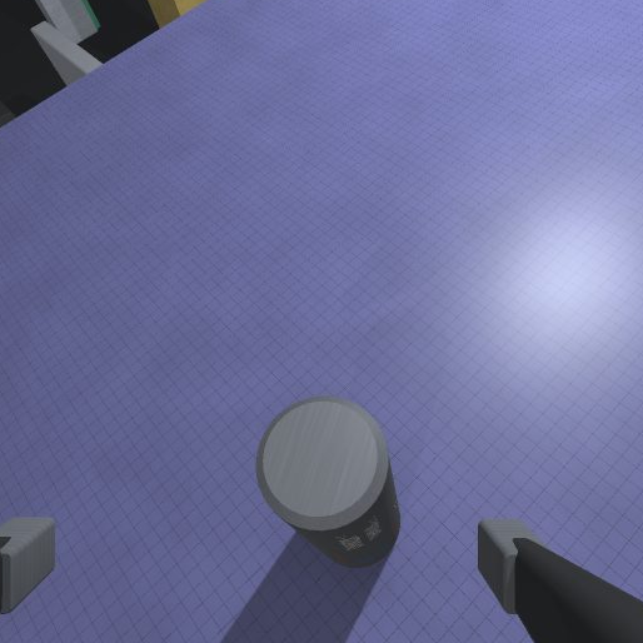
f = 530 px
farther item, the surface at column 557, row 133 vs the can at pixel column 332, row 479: the surface at column 557, row 133
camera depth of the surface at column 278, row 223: 45.1 cm
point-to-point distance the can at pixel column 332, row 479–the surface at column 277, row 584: 14.6 cm
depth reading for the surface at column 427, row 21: 56.4 cm
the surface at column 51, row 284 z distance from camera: 45.8 cm
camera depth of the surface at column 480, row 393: 34.6 cm
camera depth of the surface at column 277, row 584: 30.8 cm
